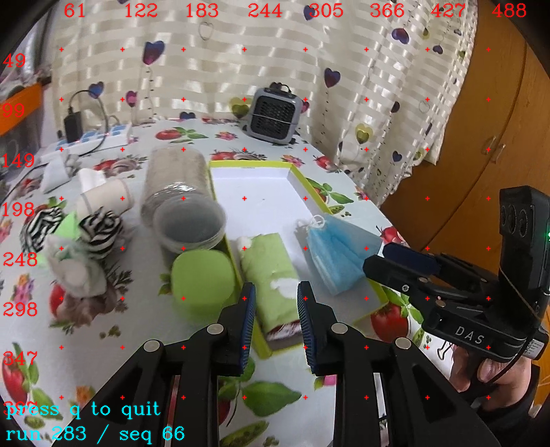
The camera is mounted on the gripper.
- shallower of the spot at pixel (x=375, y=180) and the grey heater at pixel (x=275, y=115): grey heater at pixel (x=275, y=115)
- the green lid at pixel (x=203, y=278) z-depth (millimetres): 147
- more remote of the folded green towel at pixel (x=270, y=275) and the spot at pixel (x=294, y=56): spot at pixel (x=294, y=56)
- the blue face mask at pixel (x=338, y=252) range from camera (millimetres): 239
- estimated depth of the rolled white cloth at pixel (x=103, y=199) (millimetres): 189
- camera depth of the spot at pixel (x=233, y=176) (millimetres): 335
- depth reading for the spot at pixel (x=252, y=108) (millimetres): 441
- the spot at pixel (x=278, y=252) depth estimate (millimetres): 215
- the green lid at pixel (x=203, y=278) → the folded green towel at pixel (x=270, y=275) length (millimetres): 67
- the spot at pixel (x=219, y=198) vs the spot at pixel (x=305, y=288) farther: spot at pixel (x=219, y=198)
